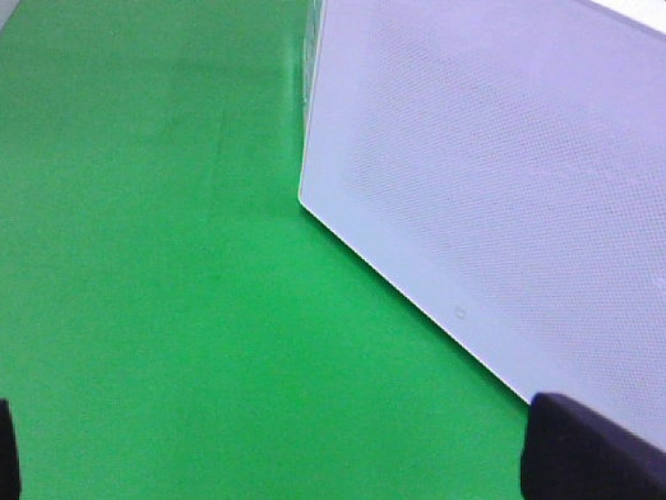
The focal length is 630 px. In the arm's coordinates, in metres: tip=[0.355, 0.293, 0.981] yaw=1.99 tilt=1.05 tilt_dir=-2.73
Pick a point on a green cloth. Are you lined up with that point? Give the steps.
Green cloth: at (254, 434)
Where the gripper would land if it went straight down: below the picture
Gap right in the picture ≈ -0.003 m
Gap up in the picture ≈ 0.127 m
Picture right, in the arm's axes = (cos(yaw), sin(yaw)) = (cos(1.99), sin(1.99)) = (-0.407, 0.913)
Picture up, in the arm's axes = (-sin(yaw), cos(yaw)) = (-0.913, -0.407)
Move = gap right · picture right + gap up · picture up = -0.003 · (-0.407, 0.913) + 0.127 · (-0.913, -0.407) = (-0.115, -0.054) m
Target = tip + move = (0.355, 0.293) + (-0.115, -0.054) = (0.240, 0.239) m
Length of the move = √((-0.115)² + (-0.054)²) = 0.127 m
Lined up (within 0.02 m)? 0.127 ≥ 0.02, so no
